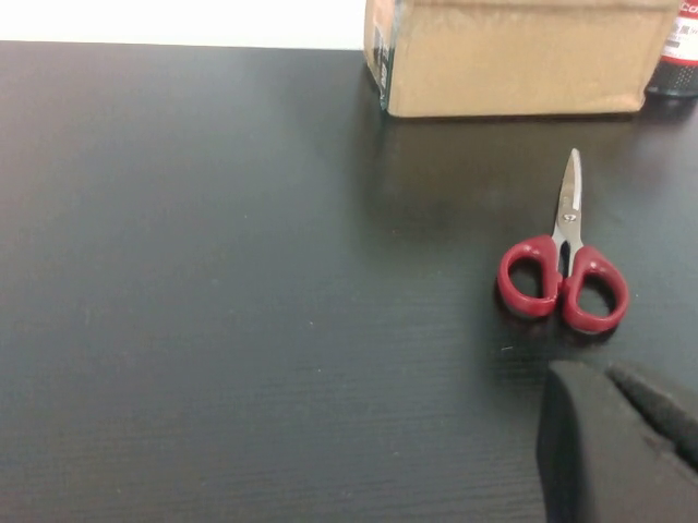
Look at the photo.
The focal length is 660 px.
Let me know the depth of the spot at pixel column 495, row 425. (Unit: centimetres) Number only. 27.7
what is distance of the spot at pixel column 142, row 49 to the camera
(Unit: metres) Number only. 0.526
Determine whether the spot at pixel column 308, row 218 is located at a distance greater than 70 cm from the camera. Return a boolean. False
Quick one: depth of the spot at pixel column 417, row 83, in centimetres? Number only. 45.6
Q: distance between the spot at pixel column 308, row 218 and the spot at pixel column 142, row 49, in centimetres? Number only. 25.2
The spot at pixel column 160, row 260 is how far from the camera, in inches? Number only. 13.2
